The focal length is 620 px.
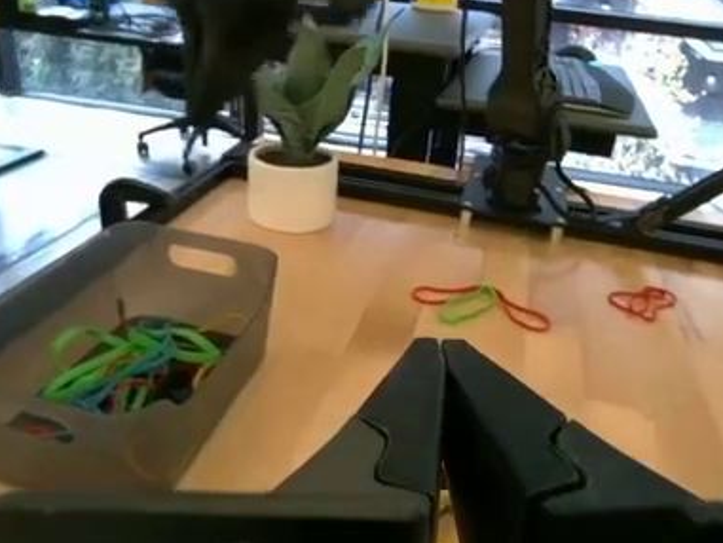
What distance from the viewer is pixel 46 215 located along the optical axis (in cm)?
271.4

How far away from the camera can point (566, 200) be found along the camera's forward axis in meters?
0.761

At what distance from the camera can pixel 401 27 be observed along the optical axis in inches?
43.82

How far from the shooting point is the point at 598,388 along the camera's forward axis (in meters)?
0.480

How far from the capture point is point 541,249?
69.7 centimetres

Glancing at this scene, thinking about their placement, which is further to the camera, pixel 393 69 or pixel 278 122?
pixel 393 69

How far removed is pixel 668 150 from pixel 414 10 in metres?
2.788

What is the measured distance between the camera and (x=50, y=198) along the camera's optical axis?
2875 millimetres

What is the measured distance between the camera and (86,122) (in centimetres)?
373.6

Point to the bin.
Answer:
[38,395]

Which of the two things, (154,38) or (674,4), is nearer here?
(154,38)

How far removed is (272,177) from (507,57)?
275 mm

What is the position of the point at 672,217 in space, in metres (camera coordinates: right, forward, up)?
(0.357, 0.700, 0.062)

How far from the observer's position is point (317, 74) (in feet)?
1.966

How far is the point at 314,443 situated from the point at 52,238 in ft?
8.162

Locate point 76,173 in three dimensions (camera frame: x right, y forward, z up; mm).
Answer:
(-1473, 3164, 507)

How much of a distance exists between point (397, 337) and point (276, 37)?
263 millimetres

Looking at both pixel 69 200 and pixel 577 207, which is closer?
pixel 577 207
